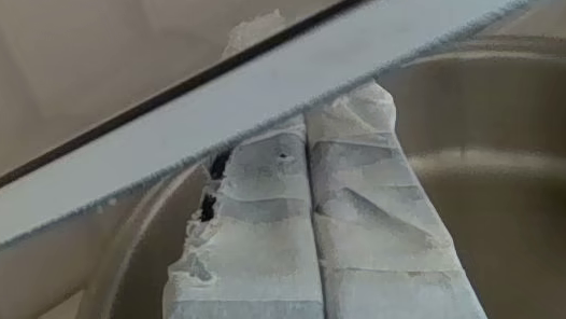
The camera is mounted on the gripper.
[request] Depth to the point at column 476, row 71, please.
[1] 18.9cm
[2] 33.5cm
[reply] [2] 33.5cm
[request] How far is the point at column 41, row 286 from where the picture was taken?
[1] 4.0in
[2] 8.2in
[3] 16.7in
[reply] [3] 16.7in
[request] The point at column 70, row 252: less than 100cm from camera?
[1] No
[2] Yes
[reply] [2] Yes
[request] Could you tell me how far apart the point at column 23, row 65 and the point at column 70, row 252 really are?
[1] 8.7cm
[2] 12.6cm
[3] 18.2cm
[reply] [2] 12.6cm
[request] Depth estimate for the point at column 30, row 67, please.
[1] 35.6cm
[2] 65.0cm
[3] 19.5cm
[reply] [1] 35.6cm
